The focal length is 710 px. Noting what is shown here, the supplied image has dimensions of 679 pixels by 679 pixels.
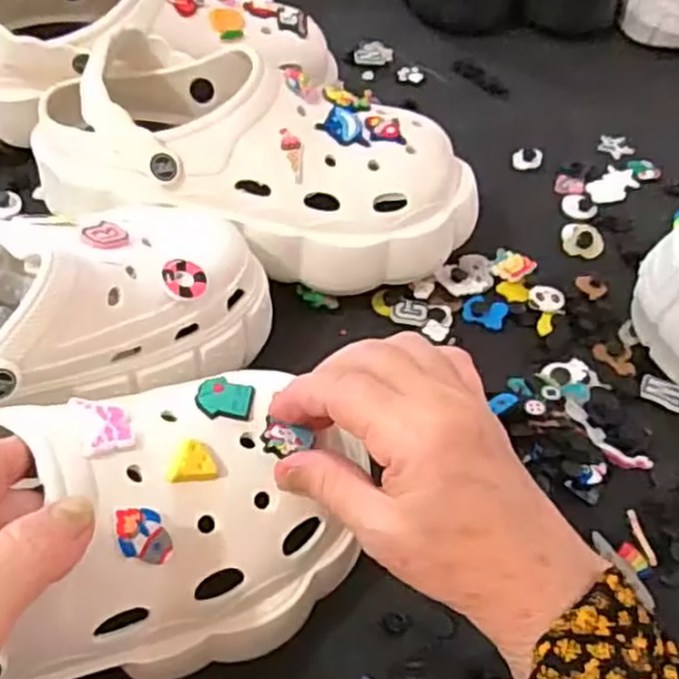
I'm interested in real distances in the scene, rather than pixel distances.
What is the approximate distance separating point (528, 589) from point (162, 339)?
0.212 metres

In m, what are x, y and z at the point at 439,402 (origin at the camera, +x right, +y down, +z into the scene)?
(0.035, 0.024, 0.257)

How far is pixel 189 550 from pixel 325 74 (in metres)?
0.388

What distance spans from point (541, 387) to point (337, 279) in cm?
13.9

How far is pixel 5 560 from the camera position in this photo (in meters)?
0.194

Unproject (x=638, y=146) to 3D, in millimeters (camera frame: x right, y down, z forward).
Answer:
(250, -159, 645)

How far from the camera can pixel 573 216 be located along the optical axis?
22.44 inches

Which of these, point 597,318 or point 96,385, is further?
point 597,318

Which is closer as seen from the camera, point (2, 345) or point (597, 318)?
point (2, 345)

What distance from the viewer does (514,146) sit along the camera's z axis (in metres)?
0.632

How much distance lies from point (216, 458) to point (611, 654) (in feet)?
0.535

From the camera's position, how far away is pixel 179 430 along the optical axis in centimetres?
29.7

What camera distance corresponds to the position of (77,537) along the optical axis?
0.219 meters

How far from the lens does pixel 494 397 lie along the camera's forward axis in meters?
0.422

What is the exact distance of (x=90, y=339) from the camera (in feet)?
1.076

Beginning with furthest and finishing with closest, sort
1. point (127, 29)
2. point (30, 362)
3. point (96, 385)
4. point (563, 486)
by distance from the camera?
point (127, 29)
point (563, 486)
point (96, 385)
point (30, 362)

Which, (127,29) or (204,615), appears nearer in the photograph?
(204,615)

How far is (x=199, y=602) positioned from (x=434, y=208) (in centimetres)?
27.7

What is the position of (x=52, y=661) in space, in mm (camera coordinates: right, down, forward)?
(-108, 122, 250)

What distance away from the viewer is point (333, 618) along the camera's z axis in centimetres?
33.5

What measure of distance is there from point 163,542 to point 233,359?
14.8cm

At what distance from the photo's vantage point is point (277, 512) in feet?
0.979

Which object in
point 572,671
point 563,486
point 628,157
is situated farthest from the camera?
point 628,157
